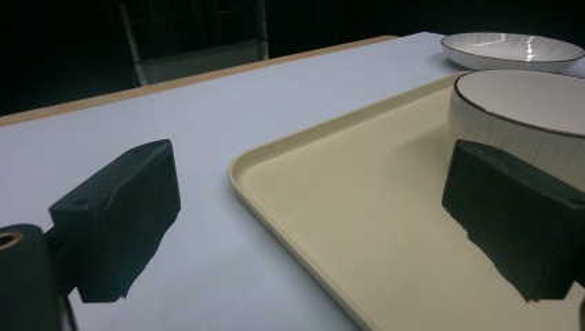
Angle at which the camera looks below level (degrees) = 34
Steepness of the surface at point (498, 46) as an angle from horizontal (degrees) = 23
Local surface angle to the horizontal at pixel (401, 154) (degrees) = 1
